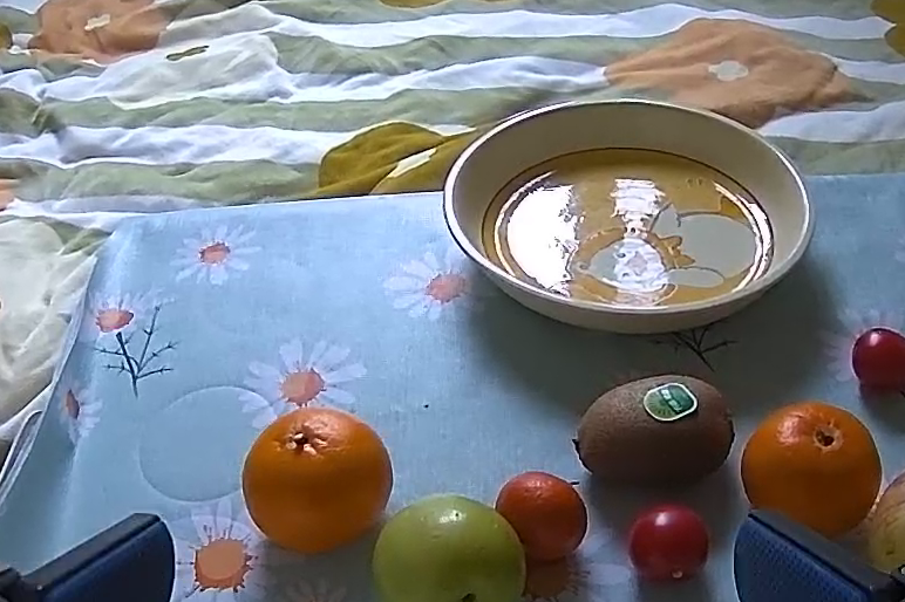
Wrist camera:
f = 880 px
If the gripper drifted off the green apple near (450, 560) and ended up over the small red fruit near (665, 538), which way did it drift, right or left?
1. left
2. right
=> 2.
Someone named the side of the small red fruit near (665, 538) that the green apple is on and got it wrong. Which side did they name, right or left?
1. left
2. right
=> 2.
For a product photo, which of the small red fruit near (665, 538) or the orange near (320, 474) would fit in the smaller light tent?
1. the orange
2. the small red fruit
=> 2.
